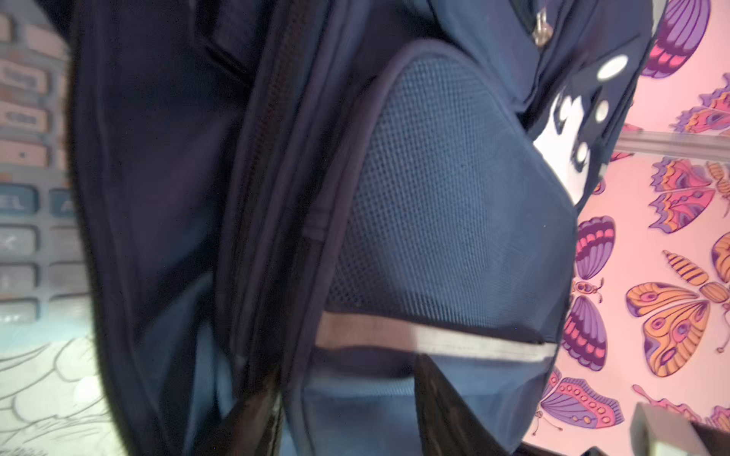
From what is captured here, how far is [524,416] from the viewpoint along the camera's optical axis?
0.195 m

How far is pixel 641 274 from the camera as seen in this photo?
555 mm

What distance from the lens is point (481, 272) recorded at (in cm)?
11.7

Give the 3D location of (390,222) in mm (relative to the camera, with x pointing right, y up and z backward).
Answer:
(12, 0, -78)

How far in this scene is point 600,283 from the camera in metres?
0.593

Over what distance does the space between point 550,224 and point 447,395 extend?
0.139 m

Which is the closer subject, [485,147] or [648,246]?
[485,147]

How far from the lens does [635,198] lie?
591 millimetres

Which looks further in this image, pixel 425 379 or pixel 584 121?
pixel 584 121

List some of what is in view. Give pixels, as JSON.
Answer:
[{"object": "grey calculator", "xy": [24, 197]}]

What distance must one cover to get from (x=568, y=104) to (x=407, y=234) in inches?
6.78

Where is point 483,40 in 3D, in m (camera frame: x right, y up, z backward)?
(0.048, 0.062, -0.093)

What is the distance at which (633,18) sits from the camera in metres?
0.177

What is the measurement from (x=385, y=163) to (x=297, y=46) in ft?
0.116

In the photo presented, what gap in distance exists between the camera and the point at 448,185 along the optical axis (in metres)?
0.090

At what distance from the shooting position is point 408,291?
3.45 inches

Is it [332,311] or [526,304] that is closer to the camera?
[332,311]

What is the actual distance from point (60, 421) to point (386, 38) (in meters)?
0.182
